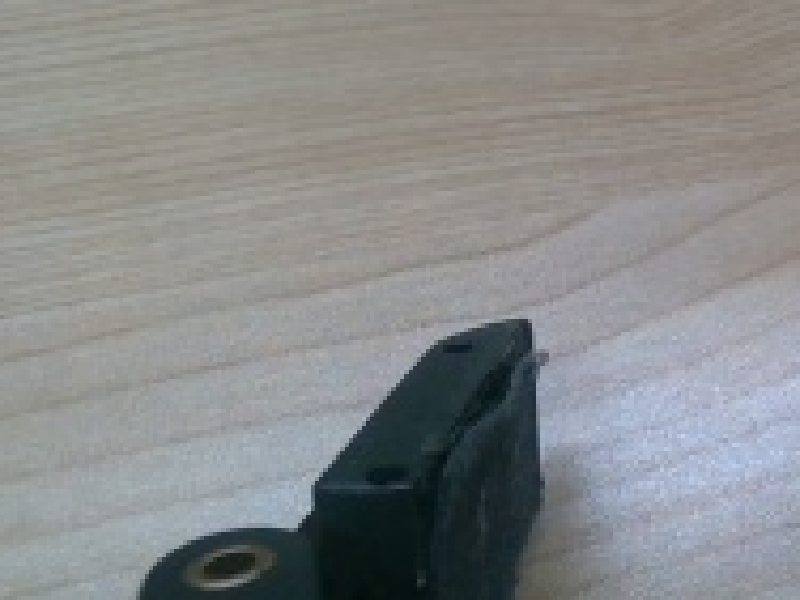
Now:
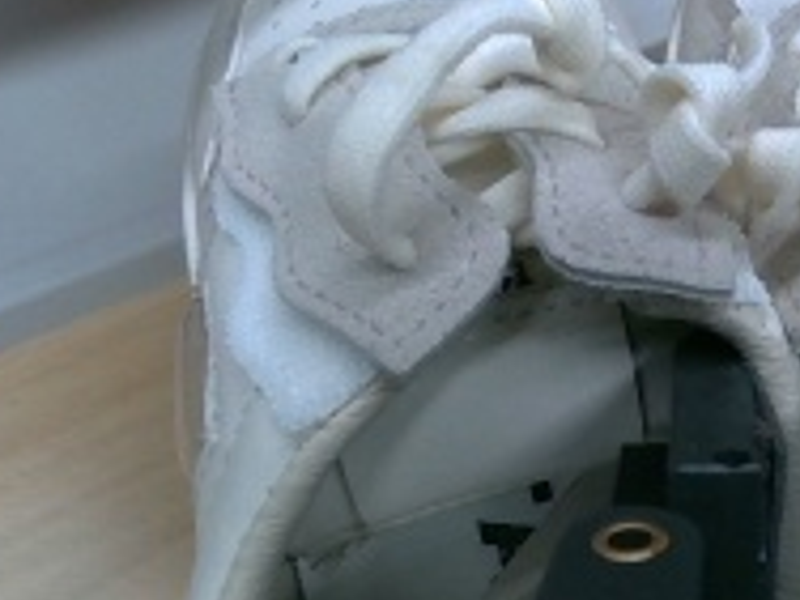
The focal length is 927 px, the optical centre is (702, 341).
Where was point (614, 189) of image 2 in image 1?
out of view
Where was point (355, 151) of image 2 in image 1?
out of view
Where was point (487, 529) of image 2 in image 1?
out of view
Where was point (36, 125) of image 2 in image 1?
out of view
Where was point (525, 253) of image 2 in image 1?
out of view
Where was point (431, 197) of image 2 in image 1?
out of view
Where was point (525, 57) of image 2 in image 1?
out of view
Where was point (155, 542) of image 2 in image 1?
out of view
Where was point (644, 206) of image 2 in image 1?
out of view
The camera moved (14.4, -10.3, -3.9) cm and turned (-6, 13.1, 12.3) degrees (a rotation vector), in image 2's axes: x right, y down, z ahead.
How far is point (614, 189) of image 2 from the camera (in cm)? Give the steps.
Match in image 1: out of view, so can't triangulate
Depth ≈ 9.4 cm
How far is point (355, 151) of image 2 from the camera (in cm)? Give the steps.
Match in image 1: out of view, so can't triangulate
Depth ≈ 8.5 cm
